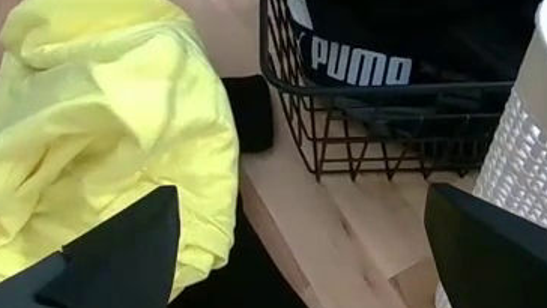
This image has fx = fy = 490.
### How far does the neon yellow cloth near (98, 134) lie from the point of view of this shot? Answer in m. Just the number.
0.275

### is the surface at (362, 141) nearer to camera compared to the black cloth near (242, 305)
no

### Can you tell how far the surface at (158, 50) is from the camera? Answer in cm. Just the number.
28.9

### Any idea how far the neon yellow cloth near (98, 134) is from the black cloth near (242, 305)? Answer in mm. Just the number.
132

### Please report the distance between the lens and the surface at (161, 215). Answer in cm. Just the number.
9.1

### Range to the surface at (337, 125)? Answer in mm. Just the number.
379

